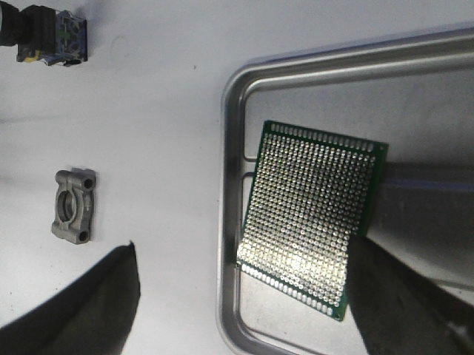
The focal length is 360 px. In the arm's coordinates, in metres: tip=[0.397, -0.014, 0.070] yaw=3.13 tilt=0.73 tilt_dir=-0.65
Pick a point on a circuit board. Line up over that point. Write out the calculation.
Circuit board: at (316, 177)
Where the gripper would land: (322, 243)
Gap right in the image ~ -0.001 m
Gap up in the image ~ 0.030 m
Image right, in the arm's axes = (cos(yaw), sin(yaw)) = (cos(3.13), sin(3.13)) = (-1.000, 0.012)
Image up, in the arm's axes = (-sin(yaw), cos(yaw)) = (-0.012, -1.000)
Move = gap right * image right + gap up * image up = -0.001 * (-1.000, 0.012) + 0.030 * (-0.012, -1.000) = (0.001, -0.030) m
Goal = tip + move = (0.397, -0.014) + (0.001, -0.030) = (0.398, -0.044) m
Distance to move = sqrt(0.001**2 + (-0.030)**2) = 0.030 m
Lined up already (within 0.02 m)? 0.030 >= 0.02, so no
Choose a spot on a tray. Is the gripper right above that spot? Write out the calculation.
Tray: at (401, 92)
Where the gripper would land: (322, 243)
Gap right in the image ~ 0.035 m
Gap up in the image ~ 0.063 m
Image right, in the arm's axes = (cos(yaw), sin(yaw)) = (cos(3.13), sin(3.13)) = (-1.000, 0.012)
Image up, in the arm's axes = (-sin(yaw), cos(yaw)) = (-0.012, -1.000)
Move = gap right * image right + gap up * image up = 0.035 * (-1.000, 0.012) + 0.063 * (-0.012, -1.000) = (-0.036, -0.063) m
Goal = tip + move = (0.397, -0.014) + (-0.036, -0.063) = (0.361, -0.077) m
Distance to move = sqrt((-0.036)**2 + (-0.063)**2) = 0.073 m
Lined up (within 0.02 m)? 0.073 >= 0.02, so no
